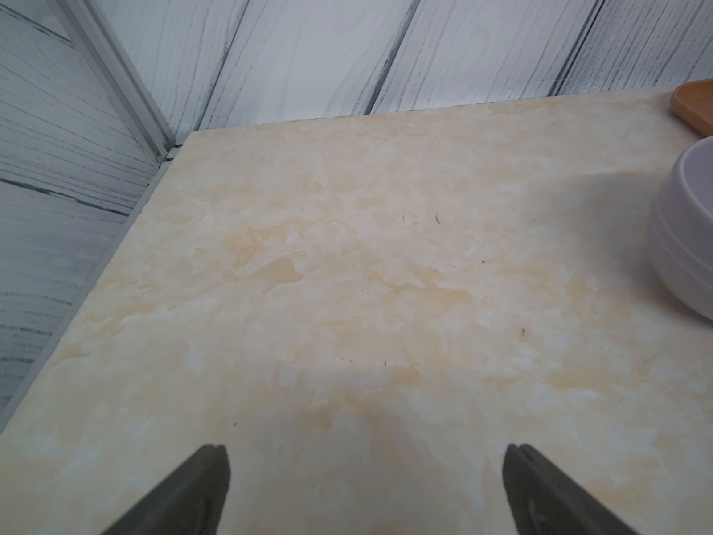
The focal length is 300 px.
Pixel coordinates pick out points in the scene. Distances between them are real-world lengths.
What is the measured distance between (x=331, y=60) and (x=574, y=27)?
253 millimetres

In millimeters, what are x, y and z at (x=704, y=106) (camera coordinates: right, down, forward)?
(348, -151, 309)

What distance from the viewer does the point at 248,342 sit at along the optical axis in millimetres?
193

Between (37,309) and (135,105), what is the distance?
0.236 meters

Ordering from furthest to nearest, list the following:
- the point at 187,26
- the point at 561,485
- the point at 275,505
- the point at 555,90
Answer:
the point at 555,90
the point at 187,26
the point at 275,505
the point at 561,485

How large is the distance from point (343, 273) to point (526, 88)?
0.315 meters

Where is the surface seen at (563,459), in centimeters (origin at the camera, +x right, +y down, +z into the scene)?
(9.9, 8.6, 13.9)

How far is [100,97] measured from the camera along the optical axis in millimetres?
344

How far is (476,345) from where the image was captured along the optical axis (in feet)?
0.585

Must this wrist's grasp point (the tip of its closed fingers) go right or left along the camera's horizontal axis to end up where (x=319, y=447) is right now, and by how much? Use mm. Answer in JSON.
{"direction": "left", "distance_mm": 19}

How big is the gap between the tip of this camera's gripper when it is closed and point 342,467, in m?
0.064

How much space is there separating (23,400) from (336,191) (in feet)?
0.845

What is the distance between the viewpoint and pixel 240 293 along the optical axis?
21.8 cm

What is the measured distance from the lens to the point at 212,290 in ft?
0.730

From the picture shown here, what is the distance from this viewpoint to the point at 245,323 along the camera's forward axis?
0.202 metres

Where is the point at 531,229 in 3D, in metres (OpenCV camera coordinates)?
(0.134, -0.026, 0.232)

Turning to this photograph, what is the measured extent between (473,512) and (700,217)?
0.166 meters

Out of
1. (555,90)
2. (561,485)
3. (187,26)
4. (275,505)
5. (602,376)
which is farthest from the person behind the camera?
(555,90)

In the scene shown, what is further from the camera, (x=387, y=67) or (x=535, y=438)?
(x=387, y=67)

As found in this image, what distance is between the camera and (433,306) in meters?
0.197

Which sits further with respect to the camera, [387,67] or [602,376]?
[387,67]

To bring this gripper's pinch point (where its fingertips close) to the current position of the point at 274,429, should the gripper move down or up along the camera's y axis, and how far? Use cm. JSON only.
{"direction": "down", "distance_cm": 2.7}

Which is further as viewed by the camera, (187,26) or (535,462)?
(187,26)

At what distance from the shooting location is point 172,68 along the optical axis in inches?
13.81

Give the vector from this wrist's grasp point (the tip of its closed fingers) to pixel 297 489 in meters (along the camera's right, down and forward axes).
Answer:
(-0.029, 0.045, 0.047)

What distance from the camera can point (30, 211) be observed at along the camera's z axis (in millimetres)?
268

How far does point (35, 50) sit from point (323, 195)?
0.963ft
